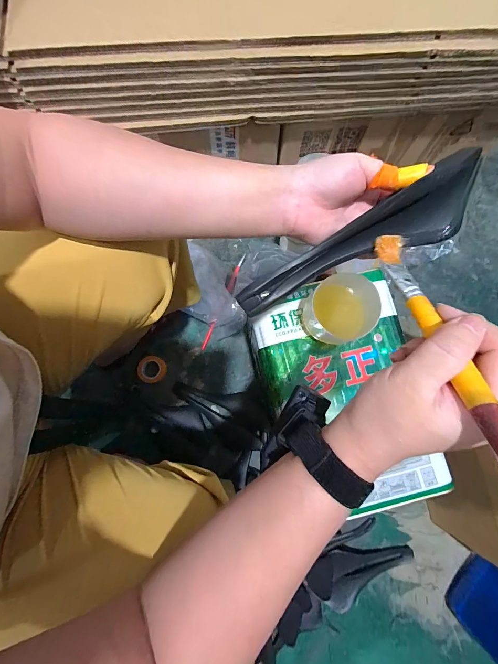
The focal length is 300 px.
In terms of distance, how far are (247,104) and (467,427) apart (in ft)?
1.51

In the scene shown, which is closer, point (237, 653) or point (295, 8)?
point (237, 653)

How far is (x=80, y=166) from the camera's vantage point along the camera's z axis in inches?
9.35

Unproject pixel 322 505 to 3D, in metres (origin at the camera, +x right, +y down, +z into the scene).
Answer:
(0.048, 0.112, 0.195)

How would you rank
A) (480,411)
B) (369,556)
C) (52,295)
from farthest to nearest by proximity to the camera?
1. (369,556)
2. (52,295)
3. (480,411)

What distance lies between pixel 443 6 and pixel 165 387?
0.85 meters

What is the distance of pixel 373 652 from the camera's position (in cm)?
60.8

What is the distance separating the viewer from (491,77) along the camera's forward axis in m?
0.41

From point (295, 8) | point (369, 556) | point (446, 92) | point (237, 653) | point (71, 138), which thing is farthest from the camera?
point (369, 556)

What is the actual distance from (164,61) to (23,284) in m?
0.31

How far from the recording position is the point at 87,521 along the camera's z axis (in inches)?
11.80

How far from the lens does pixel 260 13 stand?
1.627ft

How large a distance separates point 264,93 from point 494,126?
397mm

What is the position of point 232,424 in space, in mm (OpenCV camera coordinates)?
(-37, 201, 661)

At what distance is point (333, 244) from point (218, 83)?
293 mm

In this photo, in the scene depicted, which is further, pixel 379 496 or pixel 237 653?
pixel 379 496

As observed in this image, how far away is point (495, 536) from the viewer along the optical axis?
47.0 cm

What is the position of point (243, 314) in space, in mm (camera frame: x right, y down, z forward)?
(-13, -38, 666)

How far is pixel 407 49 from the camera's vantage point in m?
0.37

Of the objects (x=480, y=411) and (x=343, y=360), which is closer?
(x=480, y=411)

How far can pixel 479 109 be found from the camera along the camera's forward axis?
45.6 cm

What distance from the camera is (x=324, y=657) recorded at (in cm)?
62.1

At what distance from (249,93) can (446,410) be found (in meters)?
0.45
